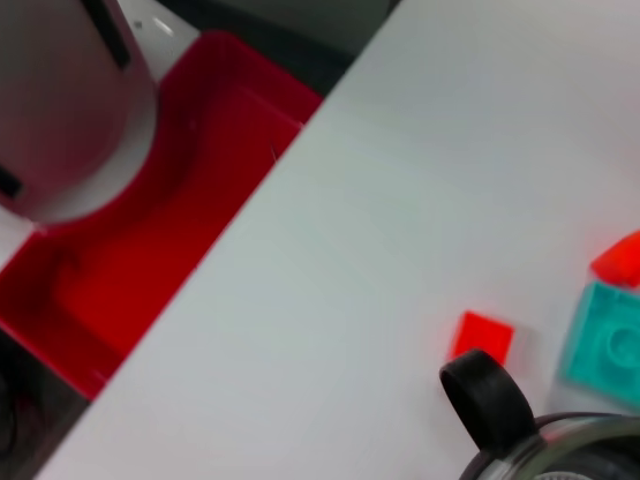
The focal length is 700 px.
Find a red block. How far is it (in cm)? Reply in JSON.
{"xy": [481, 335], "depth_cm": 21.9}
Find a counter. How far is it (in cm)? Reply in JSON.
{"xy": [386, 216], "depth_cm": 24.1}
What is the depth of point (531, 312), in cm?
23.0
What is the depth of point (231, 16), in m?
1.092
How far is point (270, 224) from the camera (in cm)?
24.2
